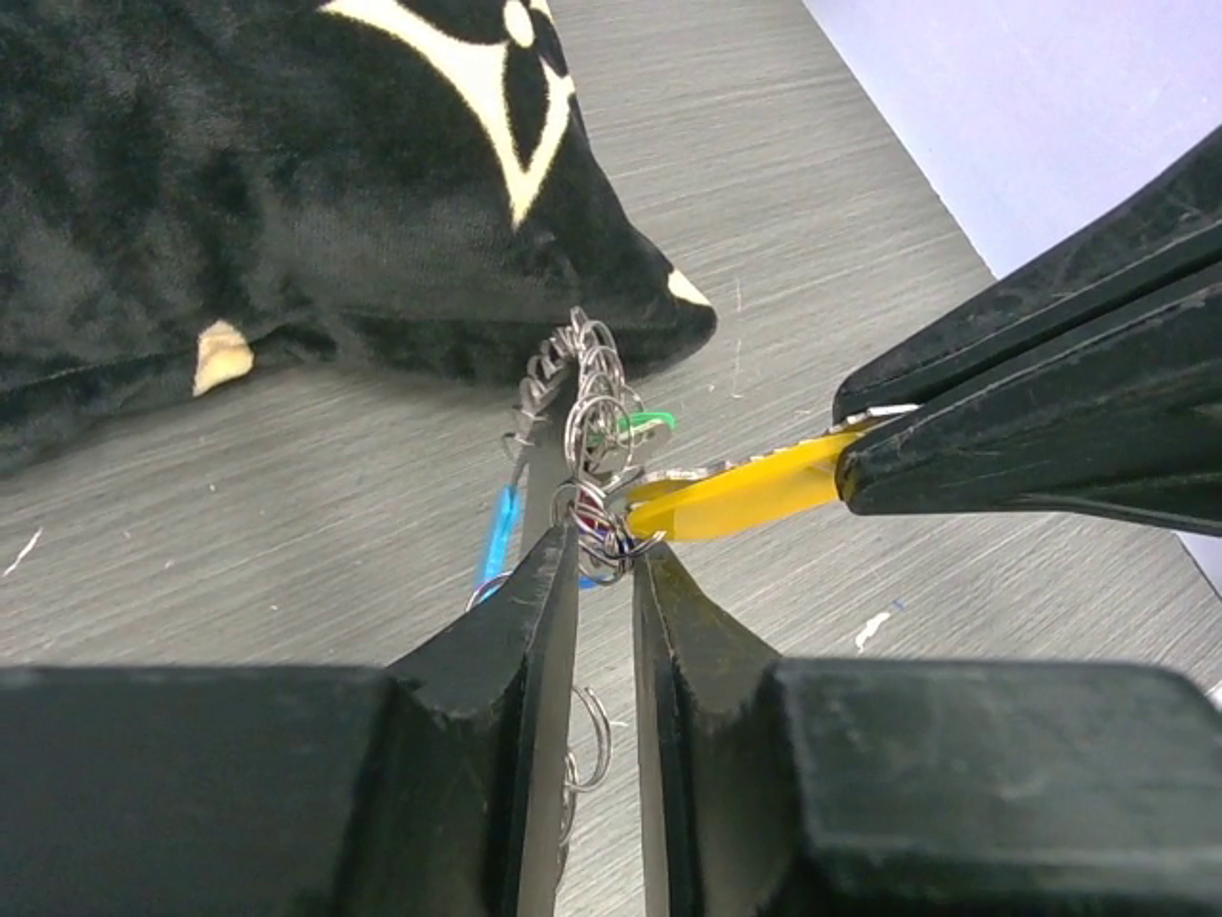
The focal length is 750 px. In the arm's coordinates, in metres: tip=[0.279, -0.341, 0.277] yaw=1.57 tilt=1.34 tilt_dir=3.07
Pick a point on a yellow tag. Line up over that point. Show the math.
Yellow tag: at (787, 482)
Where the gripper would land: (600, 546)
Offset right in the image: about 0.012 m
Offset up in the image: about -0.008 m, after correcting for the viewing angle (in raw pixels, the point is above the landing spot)
Image right, in the arm's axes = (cos(yaw), sin(yaw)) = (cos(1.57), sin(1.57)) = (0.001, 1.000)
Image up, in the arm's axes = (-sin(yaw), cos(yaw)) = (-1.000, 0.001)
Move = offset right * image right + offset up * image up = 0.012 * (0.001, 1.000) + (-0.008) * (-1.000, 0.001) = (0.008, 0.012) m
Goal = tip + move = (0.279, -0.341) + (0.008, 0.012) = (0.287, -0.329) m
Length of the move = sqrt(0.008^2 + 0.012^2) = 0.014 m
Lined up before the move (within 0.02 m)? 0.014 < 0.02, so yes
